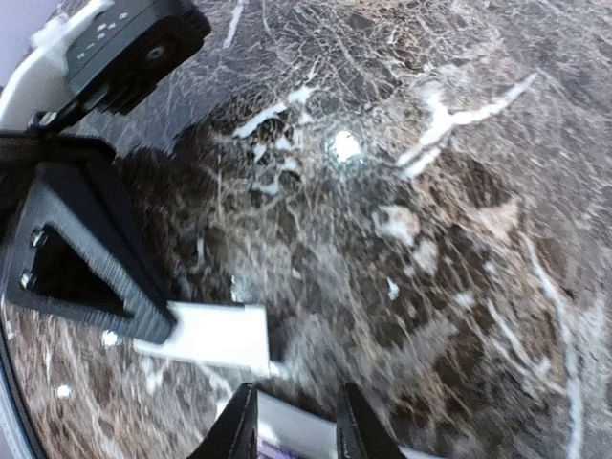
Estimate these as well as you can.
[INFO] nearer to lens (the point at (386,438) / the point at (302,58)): point at (386,438)
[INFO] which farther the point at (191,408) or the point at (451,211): point at (191,408)
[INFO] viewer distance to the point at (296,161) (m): 0.126
